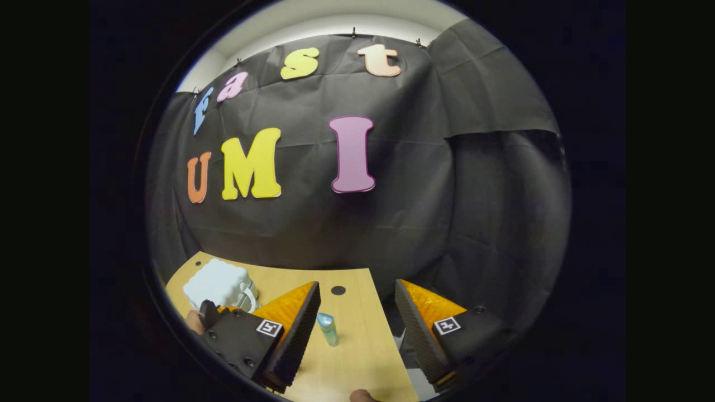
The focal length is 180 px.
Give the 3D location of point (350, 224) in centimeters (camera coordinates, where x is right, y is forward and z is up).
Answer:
(-2.0, 75.5, -2.9)

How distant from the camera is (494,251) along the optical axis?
0.577 m

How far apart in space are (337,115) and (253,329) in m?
0.781

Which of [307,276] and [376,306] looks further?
[307,276]

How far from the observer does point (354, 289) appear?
2.183 feet

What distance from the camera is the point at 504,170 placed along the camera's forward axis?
50.0cm

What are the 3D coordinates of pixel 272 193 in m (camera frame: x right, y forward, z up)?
(-0.340, 0.694, 0.114)

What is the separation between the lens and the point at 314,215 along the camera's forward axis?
72.0 centimetres

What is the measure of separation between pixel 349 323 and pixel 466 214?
0.693 metres

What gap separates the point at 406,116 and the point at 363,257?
2.429 ft

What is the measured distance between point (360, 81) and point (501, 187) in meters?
0.774

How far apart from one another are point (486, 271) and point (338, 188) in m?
0.741

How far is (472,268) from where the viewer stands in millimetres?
678

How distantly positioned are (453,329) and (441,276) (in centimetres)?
95.1

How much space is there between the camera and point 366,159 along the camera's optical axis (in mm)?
685

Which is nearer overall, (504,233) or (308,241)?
(504,233)

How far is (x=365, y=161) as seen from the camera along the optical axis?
68.5cm

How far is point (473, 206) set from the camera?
2.232ft

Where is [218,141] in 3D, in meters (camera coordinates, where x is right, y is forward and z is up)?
(-0.678, 0.638, 0.428)

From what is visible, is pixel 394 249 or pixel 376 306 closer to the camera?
pixel 376 306

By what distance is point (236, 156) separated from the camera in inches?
25.20
